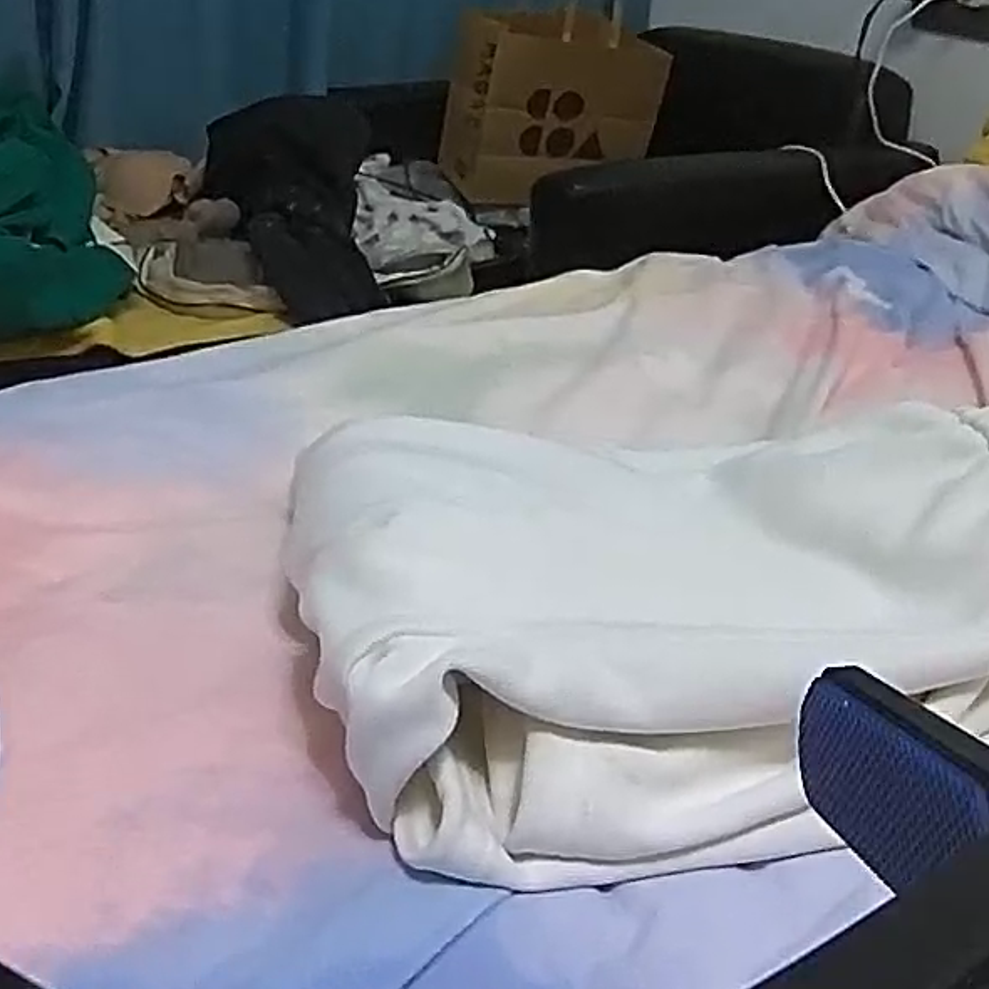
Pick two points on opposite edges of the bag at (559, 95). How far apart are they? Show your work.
True size ≈ 33.5 cm
Edges: (452, 78), (657, 111)
Apparent size = √((657 - 452)² + (111 - 78)²) = 208 px
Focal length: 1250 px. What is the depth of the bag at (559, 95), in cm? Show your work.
Depth = focal length · true size / apparent size = 1250 · 33.5 / 208 = 201.3 cm
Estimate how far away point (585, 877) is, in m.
0.415
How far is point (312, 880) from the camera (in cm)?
40.7
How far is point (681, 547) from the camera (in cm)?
50.2
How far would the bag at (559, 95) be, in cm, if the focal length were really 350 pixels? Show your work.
Depth = focal length · true size / apparent size = 350 · 33.5 / 208 = 56.4 cm
